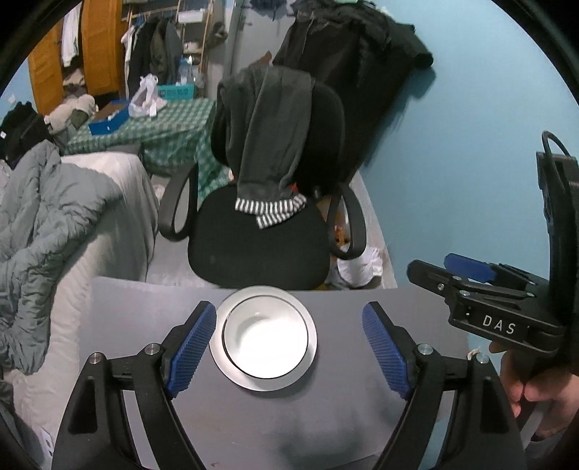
[request] In the actual world, the grey table near (145, 318) is how far from the black office chair near (261, 235), in centimetres?
[reply] around 46.9cm
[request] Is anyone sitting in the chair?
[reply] No, nobody is
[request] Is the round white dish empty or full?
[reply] Empty
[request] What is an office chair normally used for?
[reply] It is used for sitting on, usually while working at a desk.
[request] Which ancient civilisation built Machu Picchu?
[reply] The Inca
